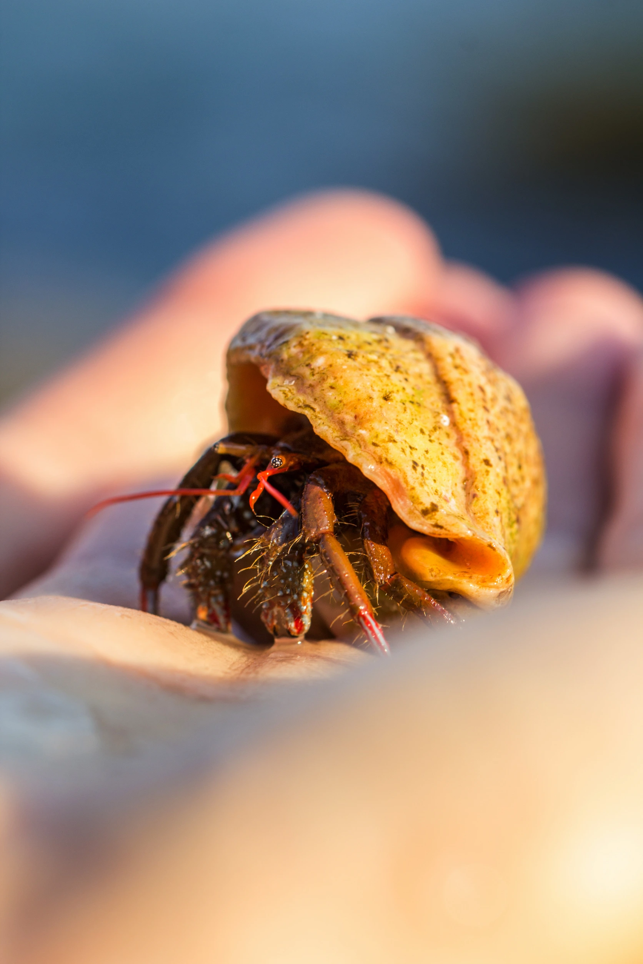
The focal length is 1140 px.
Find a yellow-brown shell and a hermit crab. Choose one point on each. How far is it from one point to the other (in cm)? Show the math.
Yellow-brown shell: at (406, 436), depth ~ 8.2 cm
Hermit crab: at (357, 478), depth ~ 8.7 cm
Offset across the image ~ 0.5 cm
Depth offset = 8.7 - 8.2 = 0.5 cm
Distance = sqrt(offset across the image**2 + depth offset**2) = sqrt(0.5**2 + 0.5**2) = 0.7 cm
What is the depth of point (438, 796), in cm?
5.6
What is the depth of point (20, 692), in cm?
6.6
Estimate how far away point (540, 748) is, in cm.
5.7
